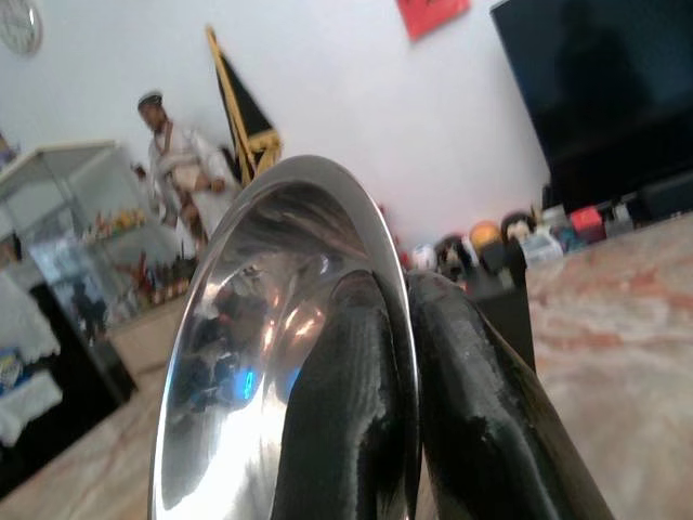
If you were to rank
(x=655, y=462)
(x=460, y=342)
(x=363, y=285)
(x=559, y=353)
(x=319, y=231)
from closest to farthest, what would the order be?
(x=460, y=342)
(x=363, y=285)
(x=319, y=231)
(x=655, y=462)
(x=559, y=353)

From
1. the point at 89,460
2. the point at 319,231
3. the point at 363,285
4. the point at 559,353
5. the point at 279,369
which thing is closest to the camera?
the point at 363,285

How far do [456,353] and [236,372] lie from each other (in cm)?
16.8

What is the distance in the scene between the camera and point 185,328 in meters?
0.21

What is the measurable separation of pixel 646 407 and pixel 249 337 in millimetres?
332

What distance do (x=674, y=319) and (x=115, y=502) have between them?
749 mm

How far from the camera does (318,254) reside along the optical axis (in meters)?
0.18

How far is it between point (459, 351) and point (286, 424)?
2.8cm

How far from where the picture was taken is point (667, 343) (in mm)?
408

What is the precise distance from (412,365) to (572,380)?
0.42 metres

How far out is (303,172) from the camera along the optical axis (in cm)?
13.9

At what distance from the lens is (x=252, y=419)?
20.4cm

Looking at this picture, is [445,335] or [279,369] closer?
[445,335]

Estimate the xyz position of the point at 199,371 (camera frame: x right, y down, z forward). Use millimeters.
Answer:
(-71, 58, 211)

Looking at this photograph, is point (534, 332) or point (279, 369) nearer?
point (279, 369)

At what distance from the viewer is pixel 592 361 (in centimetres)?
43.5

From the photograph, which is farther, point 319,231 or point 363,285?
point 319,231

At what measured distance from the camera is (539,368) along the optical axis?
0.47 m

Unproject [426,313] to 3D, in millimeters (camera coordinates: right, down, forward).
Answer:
(14, 11, 75)

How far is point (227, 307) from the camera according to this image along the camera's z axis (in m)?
0.21

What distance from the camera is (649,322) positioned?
17.83 inches

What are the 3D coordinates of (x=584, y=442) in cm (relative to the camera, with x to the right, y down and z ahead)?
(19.2, 15.3, 34.4)

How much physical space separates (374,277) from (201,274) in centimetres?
14.4
